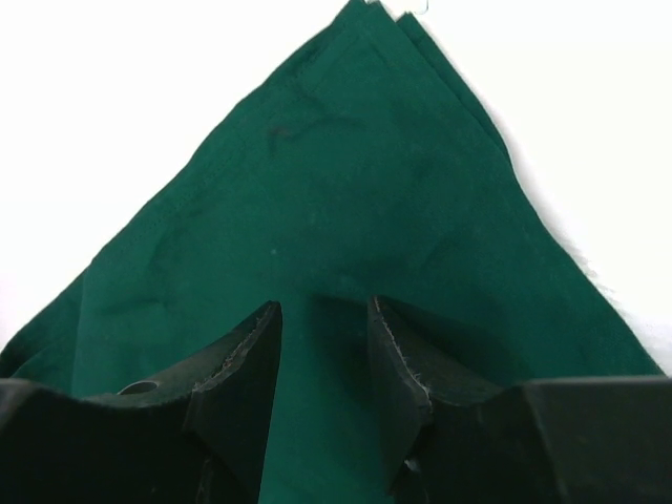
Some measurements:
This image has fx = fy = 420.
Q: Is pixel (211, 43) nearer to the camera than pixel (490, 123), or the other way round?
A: Pixel (490, 123)
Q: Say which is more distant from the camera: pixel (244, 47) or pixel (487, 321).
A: Pixel (244, 47)
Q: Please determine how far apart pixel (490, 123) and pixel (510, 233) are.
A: 3.5 centimeters
